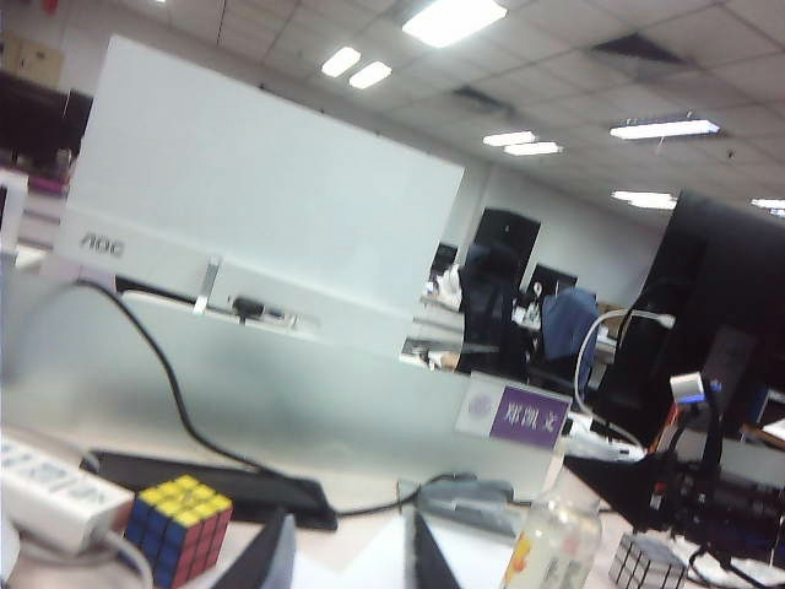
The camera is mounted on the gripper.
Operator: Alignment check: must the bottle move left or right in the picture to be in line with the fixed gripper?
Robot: Left
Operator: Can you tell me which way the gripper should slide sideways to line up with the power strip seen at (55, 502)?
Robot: Left
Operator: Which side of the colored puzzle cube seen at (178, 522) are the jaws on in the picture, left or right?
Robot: Right
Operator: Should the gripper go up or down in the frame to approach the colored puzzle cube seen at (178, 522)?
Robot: Down
